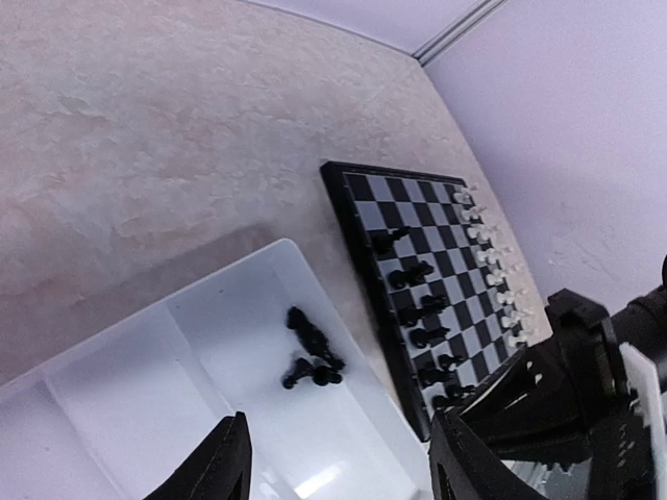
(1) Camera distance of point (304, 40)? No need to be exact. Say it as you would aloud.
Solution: forty-six centimetres
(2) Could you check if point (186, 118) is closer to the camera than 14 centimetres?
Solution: no
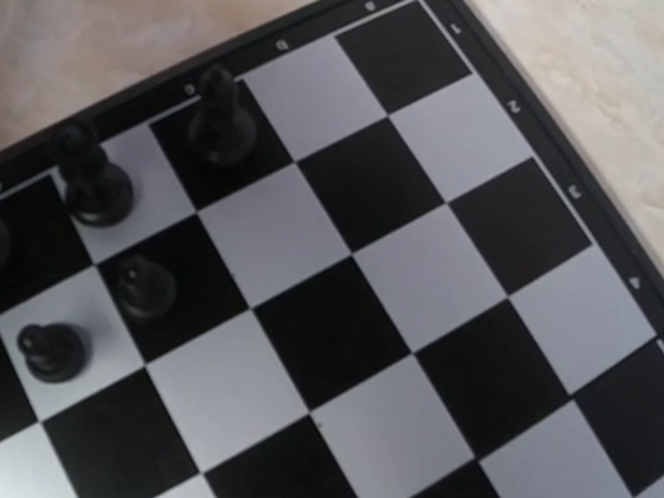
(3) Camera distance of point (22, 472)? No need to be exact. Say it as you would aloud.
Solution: eighteen centimetres
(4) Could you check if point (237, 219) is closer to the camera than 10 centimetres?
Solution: no
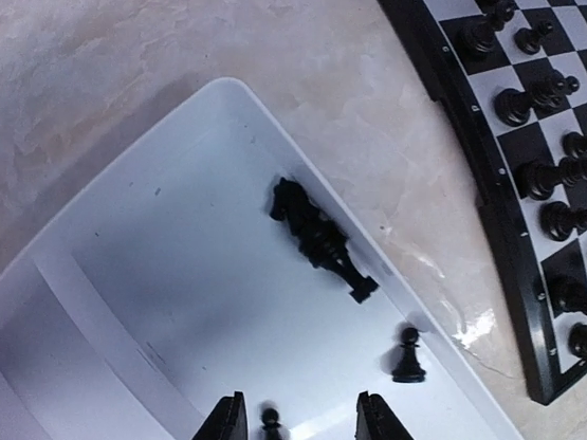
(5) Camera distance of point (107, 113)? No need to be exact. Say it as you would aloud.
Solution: sixteen centimetres
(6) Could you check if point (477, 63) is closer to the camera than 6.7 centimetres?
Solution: no
